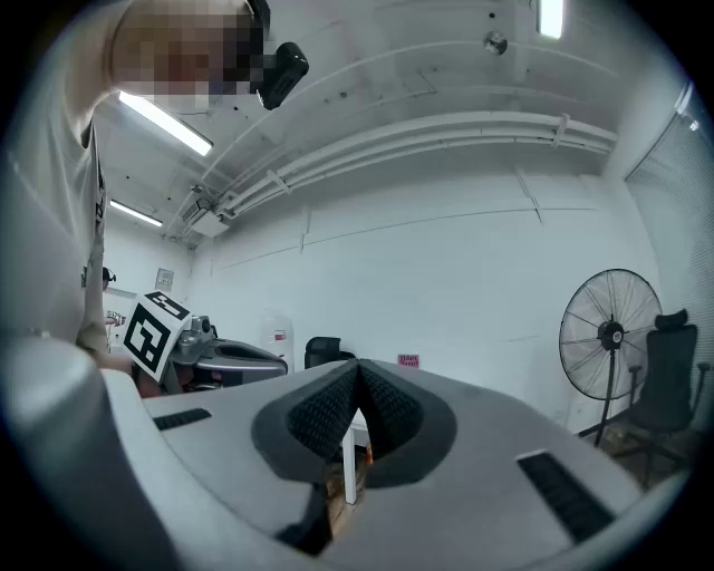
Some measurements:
**Order the spot at (272, 253) and the spot at (401, 258) by distance to the camera: which is closest?
(a) the spot at (401, 258) (b) the spot at (272, 253)**
(a) the spot at (401, 258)

**Camera-to-spot at (465, 176) range?
(a) 16.0 feet (b) 8.4 feet (c) 4.4 feet**
(c) 4.4 feet

**How do the spot at (249, 335) and the spot at (326, 294) compare, which is closer to the camera?
(a) the spot at (249, 335) (b) the spot at (326, 294)**
(b) the spot at (326, 294)

**Judge whether the spot at (422, 245) lies more than 8 feet away from the camera.
(a) Yes (b) No**
(b) No

**Is the spot at (247, 310) nearer than 5 feet to the camera or not?
(a) Yes (b) No**
(b) No

**So how far is the spot at (465, 176) from the spot at (247, 310)?
(a) 5.9 feet (b) 10.3 feet**
(b) 10.3 feet

